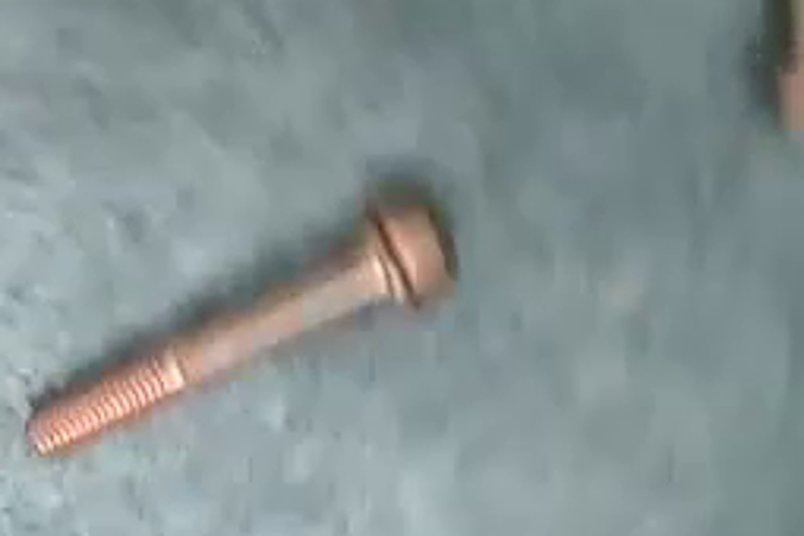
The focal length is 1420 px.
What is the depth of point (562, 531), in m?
0.23
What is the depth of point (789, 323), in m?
0.22
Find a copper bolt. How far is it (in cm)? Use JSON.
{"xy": [395, 260], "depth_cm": 22.3}
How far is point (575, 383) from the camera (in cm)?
22.7
